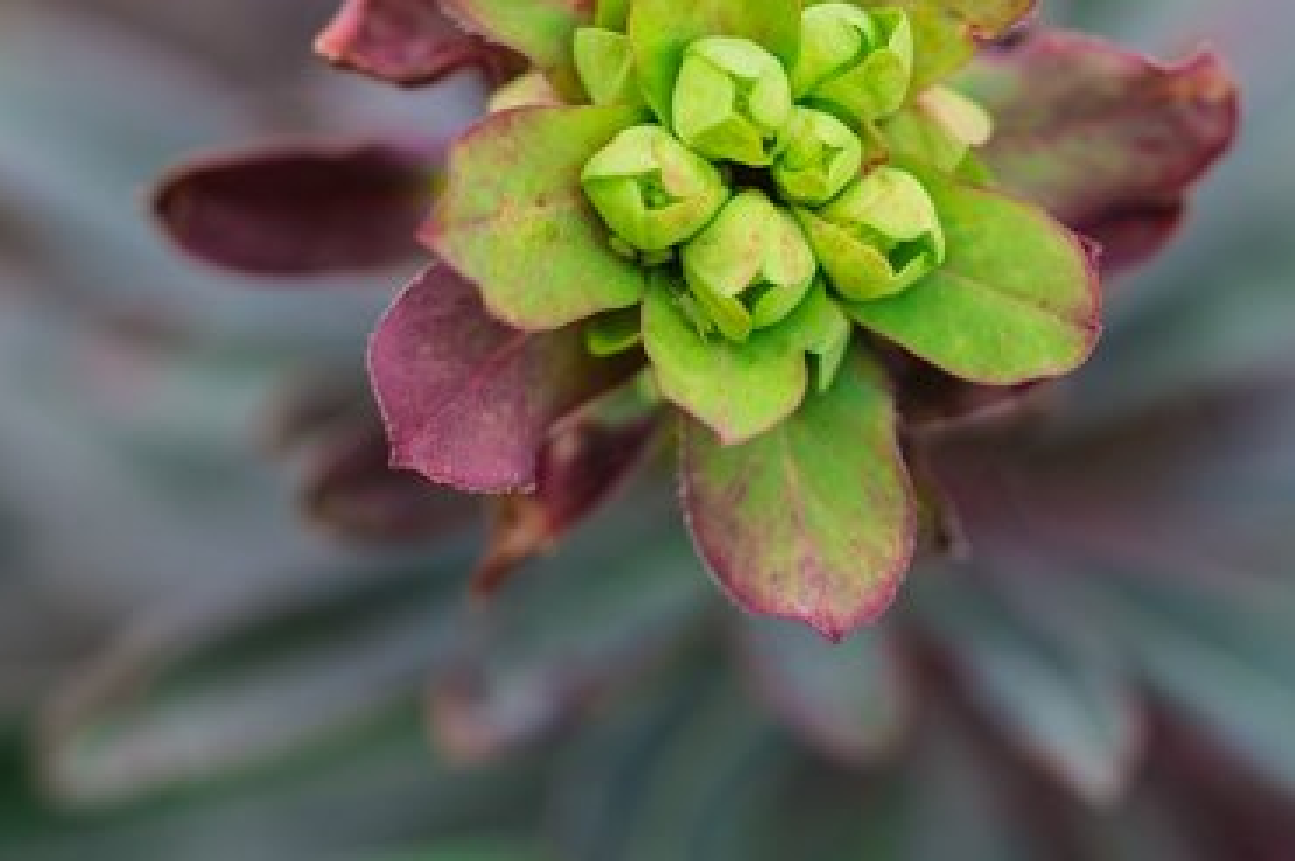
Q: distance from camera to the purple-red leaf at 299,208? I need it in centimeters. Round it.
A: 26cm
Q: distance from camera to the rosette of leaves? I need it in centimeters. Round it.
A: 22cm
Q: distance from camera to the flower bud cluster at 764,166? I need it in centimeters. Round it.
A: 22cm
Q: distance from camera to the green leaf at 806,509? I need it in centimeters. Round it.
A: 22cm
